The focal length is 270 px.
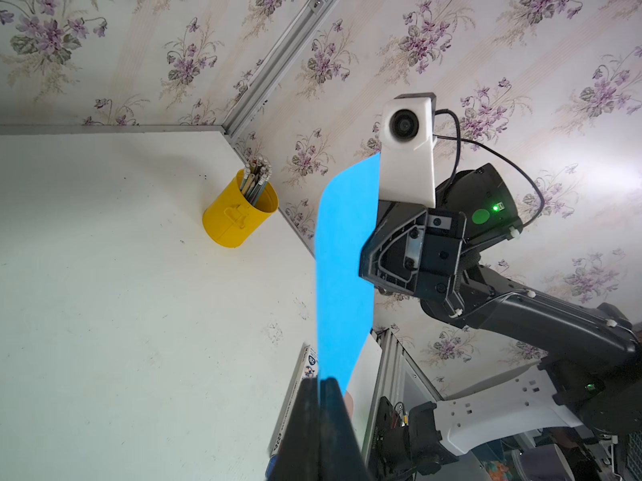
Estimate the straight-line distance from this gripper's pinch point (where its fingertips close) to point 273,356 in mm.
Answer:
420

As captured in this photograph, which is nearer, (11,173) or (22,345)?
(22,345)

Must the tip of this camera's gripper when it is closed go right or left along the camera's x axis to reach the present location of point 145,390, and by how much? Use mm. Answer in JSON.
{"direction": "left", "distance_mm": 209}

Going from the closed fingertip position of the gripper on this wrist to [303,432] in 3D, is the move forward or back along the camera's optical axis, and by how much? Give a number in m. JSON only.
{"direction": "back", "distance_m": 0.026}

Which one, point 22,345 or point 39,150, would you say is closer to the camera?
point 22,345

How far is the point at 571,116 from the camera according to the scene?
0.572 meters

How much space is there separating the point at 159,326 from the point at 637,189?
95.5 centimetres

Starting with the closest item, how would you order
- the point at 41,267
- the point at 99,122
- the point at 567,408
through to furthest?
the point at 41,267
the point at 567,408
the point at 99,122

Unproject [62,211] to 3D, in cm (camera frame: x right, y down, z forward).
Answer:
(-33.7, -3.6, 35.2)

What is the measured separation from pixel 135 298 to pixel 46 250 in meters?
0.107

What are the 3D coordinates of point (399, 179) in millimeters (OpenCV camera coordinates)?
(63, -47, 219)

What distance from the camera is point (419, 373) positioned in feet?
2.781

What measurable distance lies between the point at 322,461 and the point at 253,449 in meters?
0.398

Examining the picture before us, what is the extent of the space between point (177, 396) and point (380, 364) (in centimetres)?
52.1

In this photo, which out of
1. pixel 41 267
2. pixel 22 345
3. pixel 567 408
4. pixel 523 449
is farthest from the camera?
pixel 523 449

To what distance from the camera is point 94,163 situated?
417 mm

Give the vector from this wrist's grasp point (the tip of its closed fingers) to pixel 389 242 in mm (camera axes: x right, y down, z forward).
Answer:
(49, -48, 102)

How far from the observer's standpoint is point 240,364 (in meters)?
0.430

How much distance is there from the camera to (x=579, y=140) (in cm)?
58.2

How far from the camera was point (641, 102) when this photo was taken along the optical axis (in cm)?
53.4

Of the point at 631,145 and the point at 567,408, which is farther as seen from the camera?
the point at 631,145

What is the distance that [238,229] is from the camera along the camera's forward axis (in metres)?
0.494

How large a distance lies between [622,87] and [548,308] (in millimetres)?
547

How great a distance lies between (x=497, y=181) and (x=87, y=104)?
60.4 centimetres

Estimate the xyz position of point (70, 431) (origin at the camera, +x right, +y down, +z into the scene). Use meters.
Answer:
(-0.243, 0.174, 0.265)

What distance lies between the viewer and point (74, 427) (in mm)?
268

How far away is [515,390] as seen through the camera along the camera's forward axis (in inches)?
16.50
